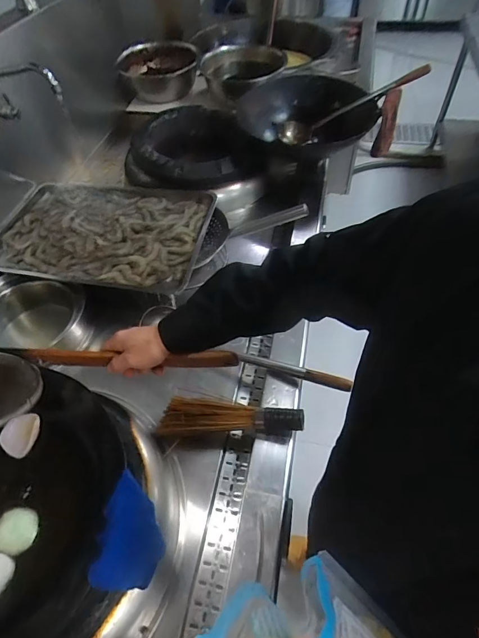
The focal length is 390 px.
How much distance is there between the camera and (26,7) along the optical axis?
120.3 centimetres

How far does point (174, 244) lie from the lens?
1.027 metres

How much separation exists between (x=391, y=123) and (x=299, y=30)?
1.454 m

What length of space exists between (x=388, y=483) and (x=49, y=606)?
510 millimetres

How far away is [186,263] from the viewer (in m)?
0.979

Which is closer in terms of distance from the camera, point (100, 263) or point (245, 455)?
point (245, 455)

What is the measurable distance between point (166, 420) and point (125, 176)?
3.508 feet

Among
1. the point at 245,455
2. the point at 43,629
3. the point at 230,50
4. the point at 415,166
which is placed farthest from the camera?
the point at 415,166

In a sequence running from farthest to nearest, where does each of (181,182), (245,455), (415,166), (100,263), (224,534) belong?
(415,166)
(181,182)
(100,263)
(245,455)
(224,534)

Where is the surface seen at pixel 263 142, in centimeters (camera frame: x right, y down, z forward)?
(8.0, -58.0, 129.0)

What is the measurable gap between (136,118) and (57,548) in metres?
1.563

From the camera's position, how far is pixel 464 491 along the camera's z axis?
486 mm

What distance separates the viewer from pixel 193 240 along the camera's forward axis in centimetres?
102.7

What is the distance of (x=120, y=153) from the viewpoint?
146.9cm

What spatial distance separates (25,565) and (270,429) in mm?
448

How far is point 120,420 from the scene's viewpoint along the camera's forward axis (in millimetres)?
770

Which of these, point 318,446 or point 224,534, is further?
point 318,446

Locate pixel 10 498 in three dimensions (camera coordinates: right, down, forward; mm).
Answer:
(-372, 293, 638)

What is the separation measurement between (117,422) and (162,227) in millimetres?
550

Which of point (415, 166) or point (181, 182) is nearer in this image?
point (181, 182)

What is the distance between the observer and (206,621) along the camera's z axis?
0.643 metres

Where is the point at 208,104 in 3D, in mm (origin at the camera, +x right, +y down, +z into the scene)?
(-118, -817, 1490)

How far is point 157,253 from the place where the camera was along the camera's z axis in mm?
1007
